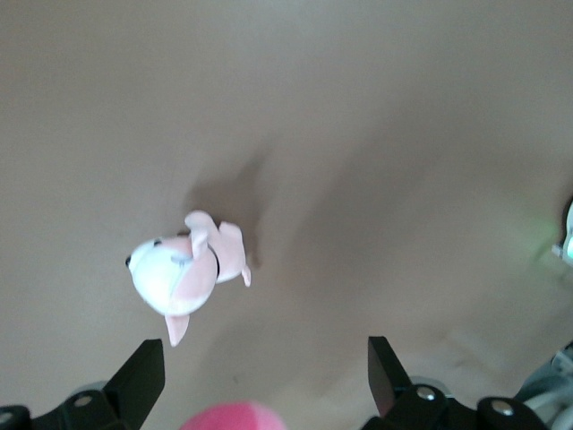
The spot at pixel (270, 133) and the spot at pixel (22, 227): distance (cm)? Number only.
44
Estimate depth: the spot at pixel (22, 227). Report lengths in cm. Number only.
57
Estimate the camera's range to the spot at pixel (17, 250). Report lengths in cm. Number only.
59
Could you estimate how far the spot at pixel (517, 37) is from the camera (cm)? Number only.
49
What distance separates the spot at pixel (116, 90) from the camera (cm)? Number only.
50
What distance separates the spot at pixel (259, 48) from the spot at pixel (517, 37) (cm)? Number only.
36
